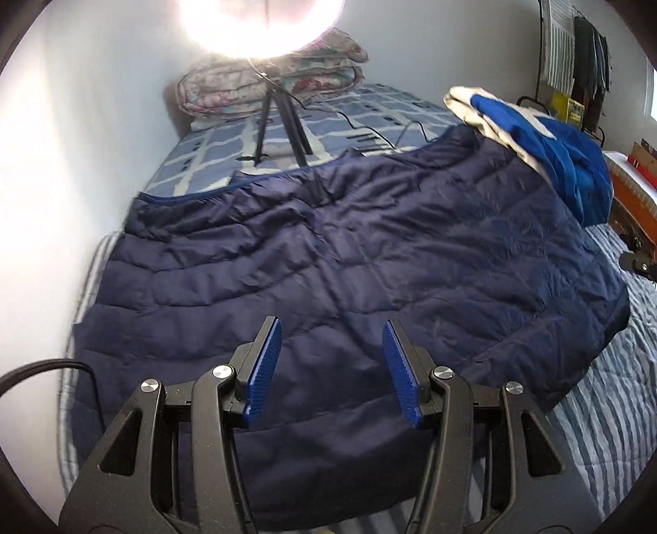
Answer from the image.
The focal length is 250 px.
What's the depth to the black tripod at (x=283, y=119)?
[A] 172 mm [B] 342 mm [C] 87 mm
B
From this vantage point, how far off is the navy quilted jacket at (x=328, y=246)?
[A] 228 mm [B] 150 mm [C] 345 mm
A
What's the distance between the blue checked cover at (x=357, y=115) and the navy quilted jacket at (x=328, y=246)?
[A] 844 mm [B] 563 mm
B
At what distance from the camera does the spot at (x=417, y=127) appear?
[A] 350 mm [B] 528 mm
B
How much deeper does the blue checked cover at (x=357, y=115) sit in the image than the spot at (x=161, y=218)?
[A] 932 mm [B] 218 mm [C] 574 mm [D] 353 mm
D
